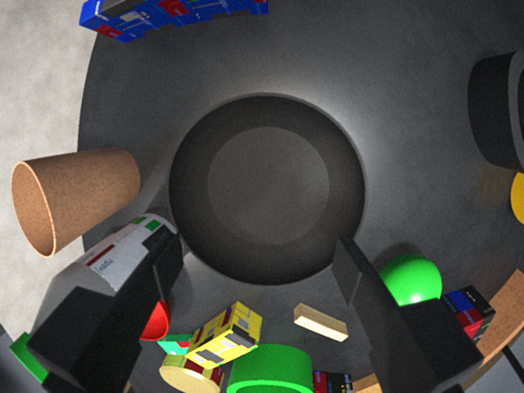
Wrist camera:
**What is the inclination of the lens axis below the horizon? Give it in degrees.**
approximately 72°

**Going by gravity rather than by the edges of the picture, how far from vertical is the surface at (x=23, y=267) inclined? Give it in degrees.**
approximately 0°

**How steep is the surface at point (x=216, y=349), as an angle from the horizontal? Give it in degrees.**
approximately 0°

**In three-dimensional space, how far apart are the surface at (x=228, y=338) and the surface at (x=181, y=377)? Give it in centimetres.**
approximately 13.5 centimeters

